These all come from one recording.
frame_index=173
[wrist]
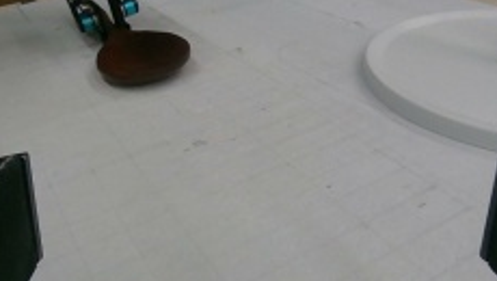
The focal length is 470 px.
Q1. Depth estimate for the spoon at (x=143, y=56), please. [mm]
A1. ~372 millimeters

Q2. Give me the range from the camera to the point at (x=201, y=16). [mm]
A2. ~487 millimeters

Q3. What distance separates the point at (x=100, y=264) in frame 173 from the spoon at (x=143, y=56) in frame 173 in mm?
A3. ~208 millimeters

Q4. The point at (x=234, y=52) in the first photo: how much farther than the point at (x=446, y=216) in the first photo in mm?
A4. ~178 millimeters

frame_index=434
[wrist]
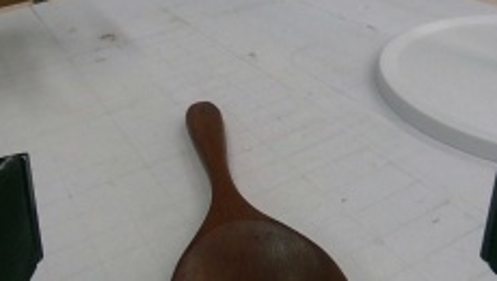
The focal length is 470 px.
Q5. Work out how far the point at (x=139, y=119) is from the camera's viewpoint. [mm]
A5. ~328 millimeters

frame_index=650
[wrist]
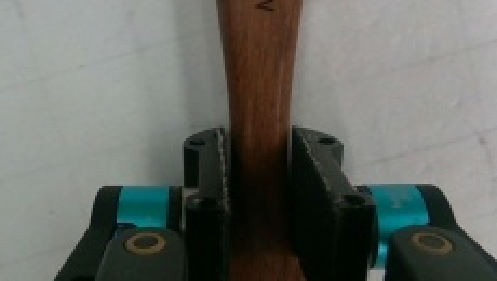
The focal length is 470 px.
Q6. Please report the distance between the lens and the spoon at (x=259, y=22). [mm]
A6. ~85 millimeters

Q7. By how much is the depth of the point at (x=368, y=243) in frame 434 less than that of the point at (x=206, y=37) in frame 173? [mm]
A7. 210 millimeters

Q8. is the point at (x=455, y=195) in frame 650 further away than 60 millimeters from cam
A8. Yes

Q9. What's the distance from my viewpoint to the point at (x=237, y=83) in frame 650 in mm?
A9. ~89 millimeters

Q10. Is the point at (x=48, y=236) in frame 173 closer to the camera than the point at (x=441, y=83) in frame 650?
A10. No

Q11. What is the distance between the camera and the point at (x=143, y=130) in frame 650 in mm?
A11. ~107 millimeters

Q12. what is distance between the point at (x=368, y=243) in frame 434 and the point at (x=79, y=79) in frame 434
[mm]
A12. ~278 millimeters

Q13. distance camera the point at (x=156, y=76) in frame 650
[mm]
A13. ~106 millimeters

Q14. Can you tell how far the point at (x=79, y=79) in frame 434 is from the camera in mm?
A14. ~389 millimeters

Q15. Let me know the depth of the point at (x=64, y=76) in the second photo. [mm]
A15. ~394 millimeters

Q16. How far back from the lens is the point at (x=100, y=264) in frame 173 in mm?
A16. ~204 millimeters

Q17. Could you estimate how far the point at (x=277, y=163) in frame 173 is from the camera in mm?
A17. ~265 millimeters

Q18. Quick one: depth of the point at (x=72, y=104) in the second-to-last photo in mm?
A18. ~352 millimeters

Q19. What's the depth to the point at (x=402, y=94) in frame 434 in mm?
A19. ~316 millimeters

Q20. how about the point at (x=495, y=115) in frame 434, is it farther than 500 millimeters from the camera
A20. No

